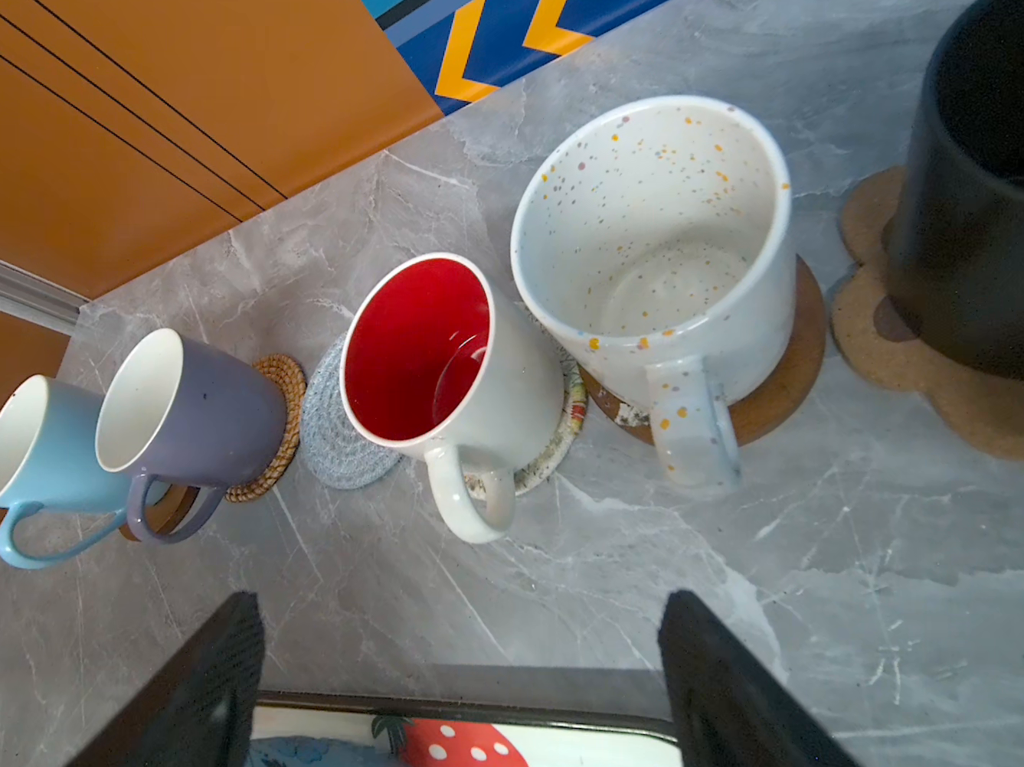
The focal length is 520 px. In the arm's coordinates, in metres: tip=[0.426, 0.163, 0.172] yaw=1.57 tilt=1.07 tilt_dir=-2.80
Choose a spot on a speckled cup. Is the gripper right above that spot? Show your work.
Speckled cup: at (649, 236)
Where the gripper would land: (666, 623)
Gap right in the image ~ 0.029 m (measured parallel to the ground, though from here the point appears left of the landing spot)
Gap up in the image ~ 0.151 m
Image right, in the arm's axes = (cos(yaw), sin(yaw)) = (cos(1.57), sin(1.57)) = (0.001, 1.000)
Image up, in the arm's axes = (-sin(yaw), cos(yaw)) = (-1.000, 0.001)
Move = gap right * image right + gap up * image up = 0.029 * (0.001, 1.000) + 0.151 * (-1.000, 0.001) = (-0.151, 0.029) m
New position = tip + move = (0.426, 0.163) + (-0.151, 0.029) = (0.275, 0.192) m
Distance to move = sqrt((-0.151)**2 + 0.029**2) = 0.154 m
Lined up (within 0.02 m)? 0.154 >= 0.02, so no
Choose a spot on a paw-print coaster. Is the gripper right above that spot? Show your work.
Paw-print coaster: at (927, 372)
Where the gripper would land: (666, 623)
Gap right in the image ~ 0.112 m
Gap up in the image ~ 0.077 m
Image right, in the arm's axes = (cos(yaw), sin(yaw)) = (cos(1.57), sin(1.57)) = (0.001, 1.000)
Image up, in the arm's axes = (-sin(yaw), cos(yaw)) = (-1.000, 0.001)
Move = gap right * image right + gap up * image up = 0.112 * (0.001, 1.000) + 0.077 * (-1.000, 0.001) = (-0.077, 0.112) m
New position = tip + move = (0.426, 0.163) + (-0.077, 0.112) = (0.349, 0.275) m
Distance to move = sqrt((-0.077)**2 + 0.112**2) = 0.136 m
Lined up (within 0.02 m)? 0.136 >= 0.02, so no
